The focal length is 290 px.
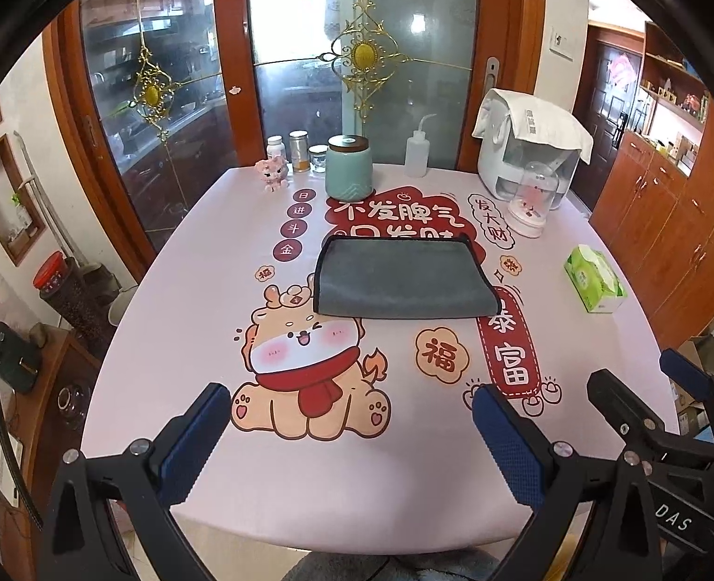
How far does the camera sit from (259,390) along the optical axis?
35.3 centimetres

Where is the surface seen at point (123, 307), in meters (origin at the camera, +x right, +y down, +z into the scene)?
(-1.242, 0.071, 1.163)

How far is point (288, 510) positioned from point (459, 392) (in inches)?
10.42

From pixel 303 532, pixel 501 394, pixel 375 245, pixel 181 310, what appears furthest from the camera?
pixel 375 245

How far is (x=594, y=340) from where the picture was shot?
0.40 m

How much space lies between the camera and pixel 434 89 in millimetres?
649

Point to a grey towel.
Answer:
[399,278]

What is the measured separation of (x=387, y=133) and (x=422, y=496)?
875mm

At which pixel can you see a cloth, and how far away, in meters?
(545,122), 0.495 meters

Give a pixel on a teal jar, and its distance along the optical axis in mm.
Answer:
[349,172], 585 mm

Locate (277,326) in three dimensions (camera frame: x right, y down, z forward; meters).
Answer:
(-0.120, 0.054, 0.420)

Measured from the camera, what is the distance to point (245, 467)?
0.28 meters

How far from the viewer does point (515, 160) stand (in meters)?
0.59

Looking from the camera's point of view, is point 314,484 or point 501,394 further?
point 314,484

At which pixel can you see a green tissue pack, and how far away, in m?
(593, 280), 0.429 m

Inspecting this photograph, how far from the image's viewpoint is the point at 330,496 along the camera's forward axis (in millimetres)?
267

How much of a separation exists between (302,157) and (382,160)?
0.861 ft

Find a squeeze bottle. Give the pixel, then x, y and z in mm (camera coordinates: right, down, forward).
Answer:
(417, 153), at (162, -367, 698)

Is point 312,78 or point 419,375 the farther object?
point 312,78

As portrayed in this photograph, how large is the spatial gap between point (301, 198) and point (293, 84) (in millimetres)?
363

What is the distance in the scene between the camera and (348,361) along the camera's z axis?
38.6 centimetres

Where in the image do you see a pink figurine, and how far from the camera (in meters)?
(272, 172), 0.654 meters

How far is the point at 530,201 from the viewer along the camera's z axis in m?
0.55
